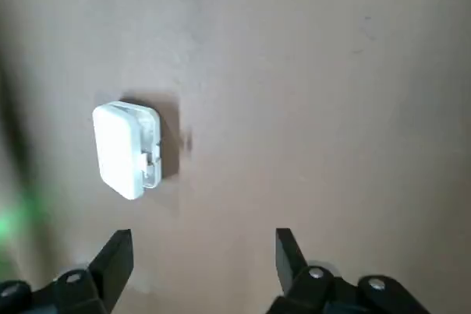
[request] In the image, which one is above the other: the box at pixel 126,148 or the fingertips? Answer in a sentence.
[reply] The box at pixel 126,148 appears above the fingertips in the image.
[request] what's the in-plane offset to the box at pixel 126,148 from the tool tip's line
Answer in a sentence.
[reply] Along its own axes, the gripper should go toward the box at pixel 126,148 by 10.2cm left and 1.2cm up.
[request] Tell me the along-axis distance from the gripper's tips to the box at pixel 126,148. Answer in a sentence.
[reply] The remaining forward travel before the fingers are even with the box at pixel 126,148 is 19.3cm.
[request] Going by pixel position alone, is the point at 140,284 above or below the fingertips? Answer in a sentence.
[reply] In the photo, the point at 140,284 is below the fingertips.
